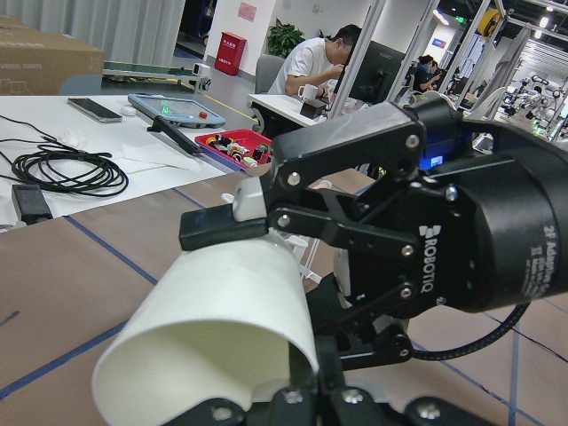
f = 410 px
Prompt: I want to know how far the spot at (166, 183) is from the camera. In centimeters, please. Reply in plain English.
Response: The distance from the camera to the spot at (166, 183) is 103.2 cm.

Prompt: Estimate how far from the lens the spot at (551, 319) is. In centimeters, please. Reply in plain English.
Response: The spot at (551, 319) has a depth from the camera of 92.3 cm.

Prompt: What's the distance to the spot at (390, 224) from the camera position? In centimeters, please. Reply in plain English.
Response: The spot at (390, 224) lies at roughly 18.6 cm from the camera.

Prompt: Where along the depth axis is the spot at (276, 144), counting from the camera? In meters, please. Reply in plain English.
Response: The distance from the camera to the spot at (276, 144) is 0.176 m.

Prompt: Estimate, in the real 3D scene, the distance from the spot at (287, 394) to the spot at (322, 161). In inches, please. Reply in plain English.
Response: The Euclidean distance from the spot at (287, 394) to the spot at (322, 161) measures 3.3 in.

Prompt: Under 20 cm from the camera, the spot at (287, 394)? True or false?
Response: true

